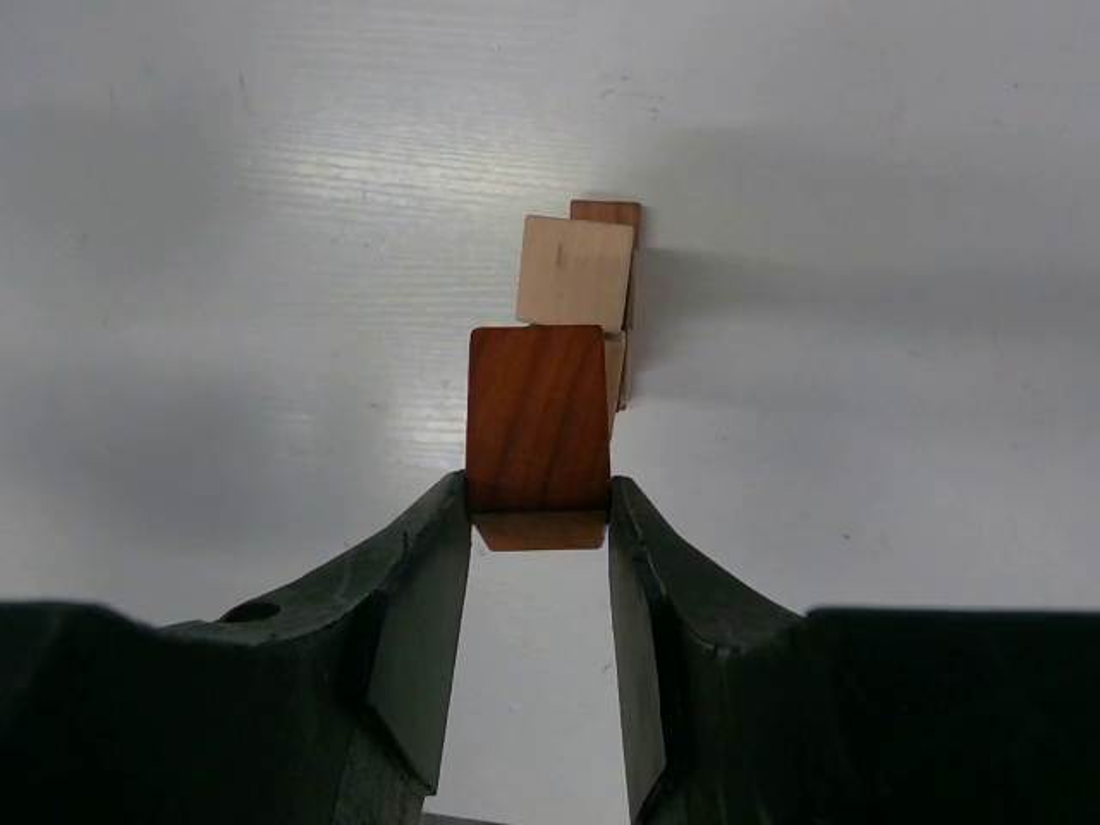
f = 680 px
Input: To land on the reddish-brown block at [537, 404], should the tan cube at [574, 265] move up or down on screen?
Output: down
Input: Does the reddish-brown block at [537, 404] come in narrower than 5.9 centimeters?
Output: yes
